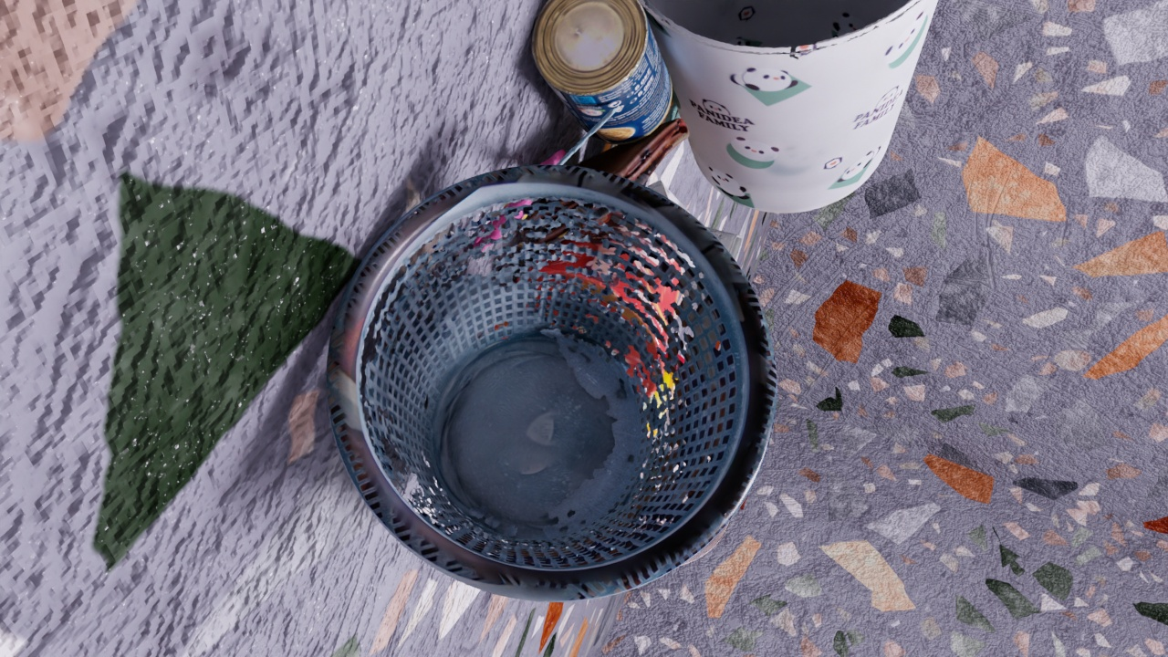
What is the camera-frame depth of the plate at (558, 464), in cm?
79.4
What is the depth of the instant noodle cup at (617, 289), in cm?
65.7
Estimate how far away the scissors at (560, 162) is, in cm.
55.0
